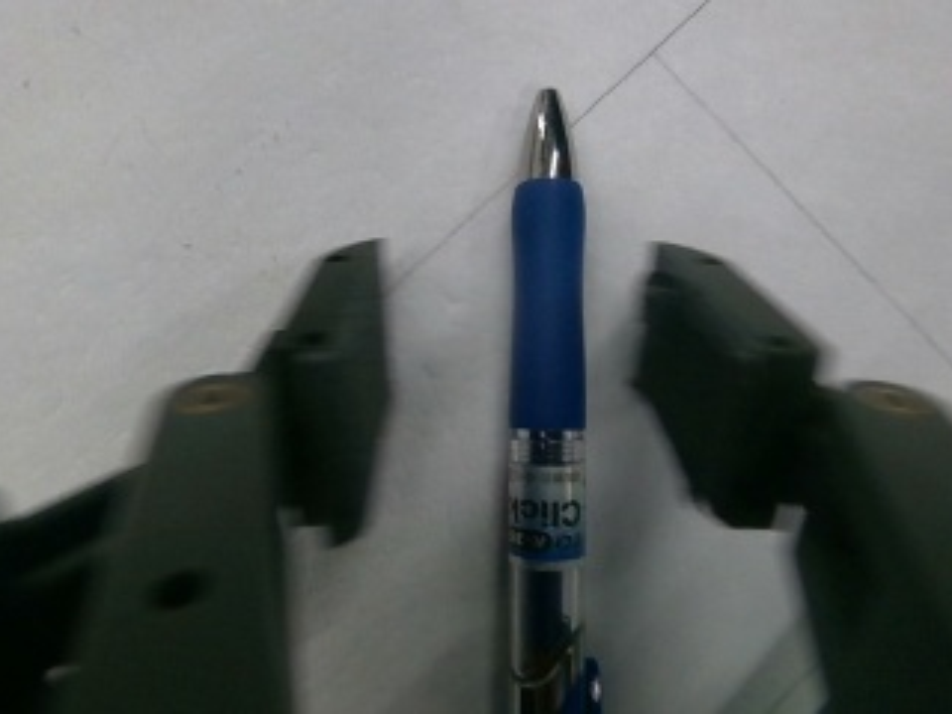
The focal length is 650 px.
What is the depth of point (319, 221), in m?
0.107
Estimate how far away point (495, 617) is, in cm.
10.4
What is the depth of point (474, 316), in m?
0.107
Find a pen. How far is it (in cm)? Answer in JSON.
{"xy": [548, 364], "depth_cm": 9.7}
